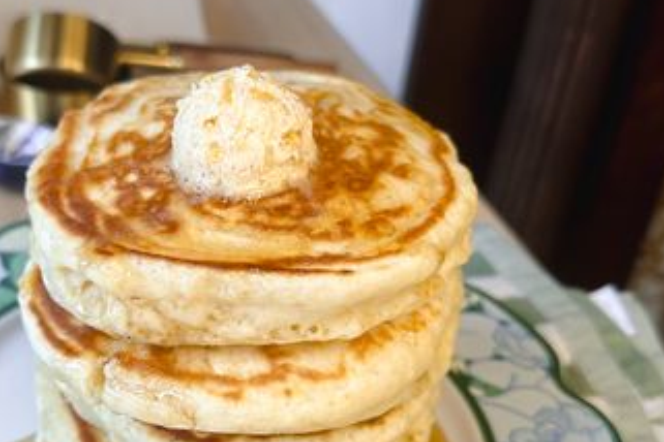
Determine whether the pat of butter at pixel (x=240, y=137) is narrower than 0.064 m.
(A) Yes (B) No
Answer: (A) Yes
